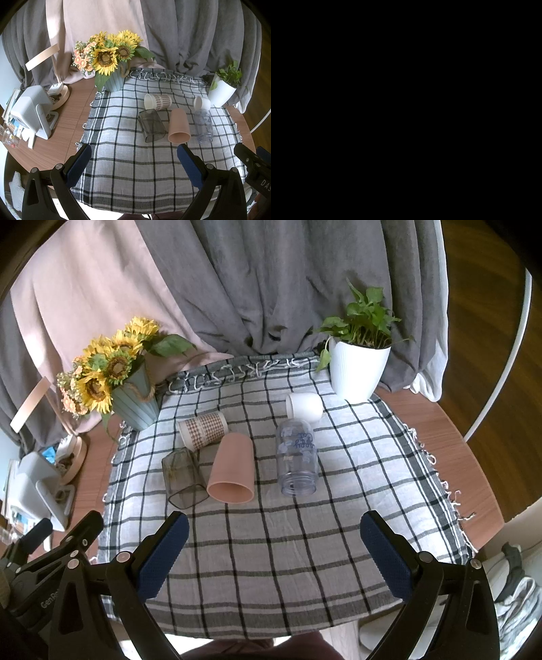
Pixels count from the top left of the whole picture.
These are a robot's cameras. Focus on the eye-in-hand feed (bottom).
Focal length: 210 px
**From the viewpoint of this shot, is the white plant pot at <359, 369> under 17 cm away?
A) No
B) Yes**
A

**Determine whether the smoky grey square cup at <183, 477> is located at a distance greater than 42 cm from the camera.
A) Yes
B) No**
B

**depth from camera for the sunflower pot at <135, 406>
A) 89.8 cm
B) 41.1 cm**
B

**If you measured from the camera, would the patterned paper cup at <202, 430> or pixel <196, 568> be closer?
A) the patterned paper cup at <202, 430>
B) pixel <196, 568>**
B

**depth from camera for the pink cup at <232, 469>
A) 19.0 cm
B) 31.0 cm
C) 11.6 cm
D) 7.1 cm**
B

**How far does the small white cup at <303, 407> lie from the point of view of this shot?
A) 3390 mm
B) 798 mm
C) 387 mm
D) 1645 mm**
C

